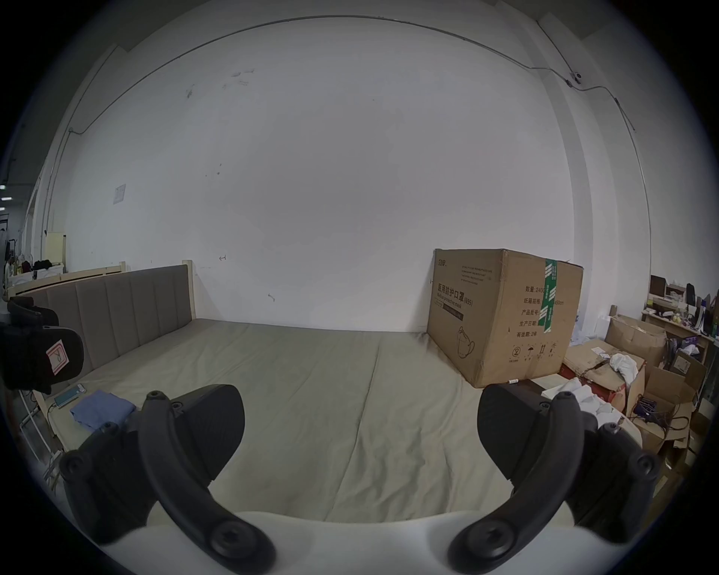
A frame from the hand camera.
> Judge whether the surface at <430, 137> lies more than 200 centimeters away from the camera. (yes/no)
No.
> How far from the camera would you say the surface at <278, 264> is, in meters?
Approx. 1.140 meters.
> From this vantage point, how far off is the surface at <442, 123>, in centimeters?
Approx. 102.7 centimeters.
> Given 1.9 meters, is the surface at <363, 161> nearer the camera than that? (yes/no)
Yes.
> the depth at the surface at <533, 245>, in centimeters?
Approx. 116.2 centimeters.
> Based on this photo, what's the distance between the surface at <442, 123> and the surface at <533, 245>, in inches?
Approx. 40.8 inches.
